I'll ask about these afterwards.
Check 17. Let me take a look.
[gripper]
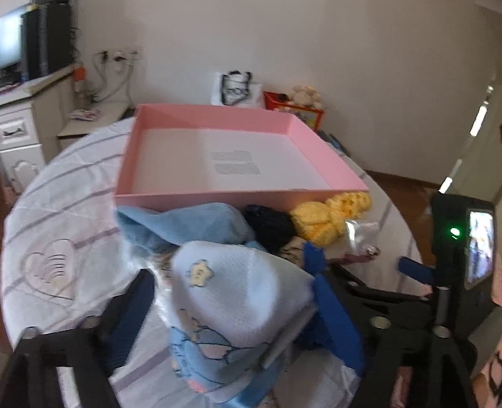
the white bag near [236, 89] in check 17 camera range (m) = 1.26
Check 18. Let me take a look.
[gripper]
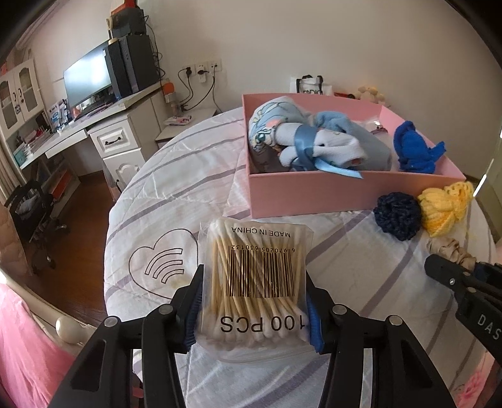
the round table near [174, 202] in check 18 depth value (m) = 0.20
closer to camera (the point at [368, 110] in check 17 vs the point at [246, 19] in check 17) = point at [246, 19] in check 17
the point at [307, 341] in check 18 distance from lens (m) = 0.08
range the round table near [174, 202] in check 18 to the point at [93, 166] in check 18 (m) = 2.16
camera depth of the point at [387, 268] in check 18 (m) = 0.13
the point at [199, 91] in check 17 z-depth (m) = 1.31
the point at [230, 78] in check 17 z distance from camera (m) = 1.23
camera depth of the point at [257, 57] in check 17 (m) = 1.23
